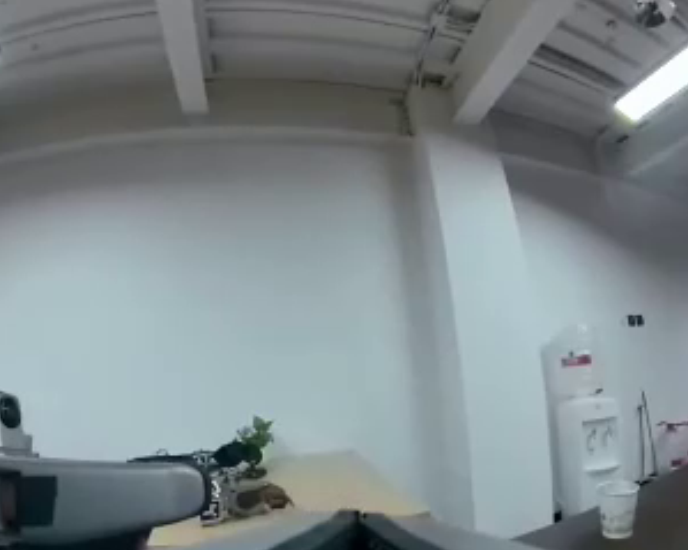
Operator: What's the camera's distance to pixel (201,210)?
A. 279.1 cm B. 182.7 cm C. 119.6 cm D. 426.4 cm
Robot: B
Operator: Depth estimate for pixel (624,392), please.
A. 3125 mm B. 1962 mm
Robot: B
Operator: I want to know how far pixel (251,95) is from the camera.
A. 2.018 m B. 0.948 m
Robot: A
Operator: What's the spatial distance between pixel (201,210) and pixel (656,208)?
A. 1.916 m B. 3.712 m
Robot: B
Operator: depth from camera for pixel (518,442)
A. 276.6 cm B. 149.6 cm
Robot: B
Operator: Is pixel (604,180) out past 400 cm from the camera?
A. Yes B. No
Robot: B
